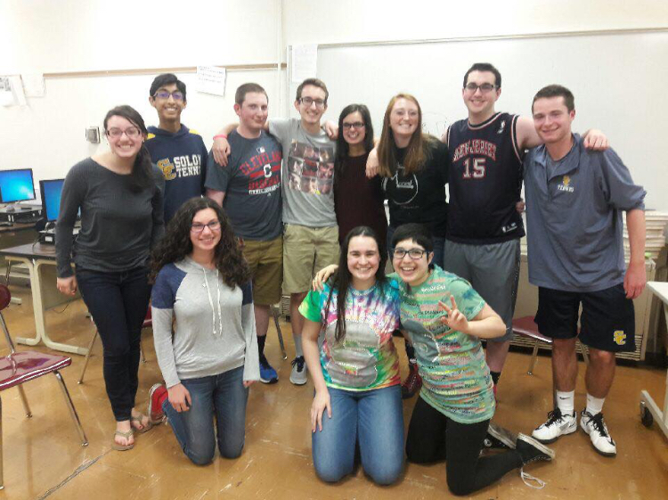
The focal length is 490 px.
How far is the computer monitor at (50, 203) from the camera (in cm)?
385.4
